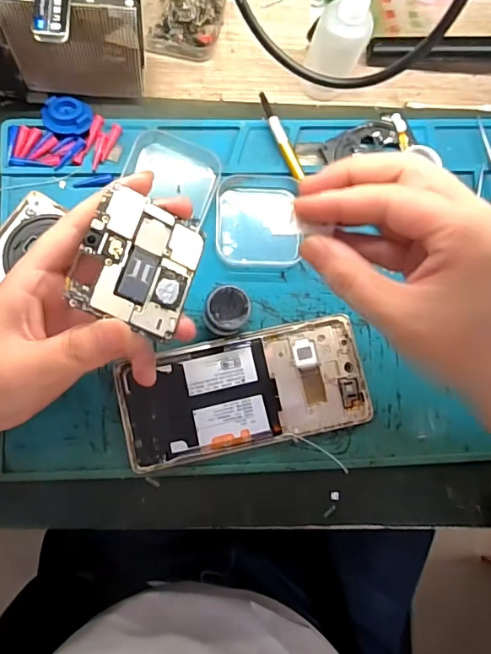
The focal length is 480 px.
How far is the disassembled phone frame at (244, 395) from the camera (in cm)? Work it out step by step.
Edges: (120, 420), (360, 363)
Physical size ≈ 16.6 cm
Apparent size = √((360 − 120)² + (420 − 363)²) = 247 px
Depth = focal length × physical size / apparent size = 480 × 16.6 / 247 = 32.3 cm
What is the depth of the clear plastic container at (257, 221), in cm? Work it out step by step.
Edges: (256, 175), (256, 267)
Physical size ≈ 6.5 cm
Apparent size = 267 − 175 = 92 px
Depth = focal length × physical size / apparent size = 480 × 6.5 / 92 = 33.9 cm
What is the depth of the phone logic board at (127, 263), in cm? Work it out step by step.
Edges: (146, 196), (99, 318)
Physical size ≈ 6.6 cm
Apparent size = √((146 − 99)² + (318 − 196)²) = 131 px
Depth = focal length × physical size / apparent size = 480 × 6.6 / 131 = 24.2 cm
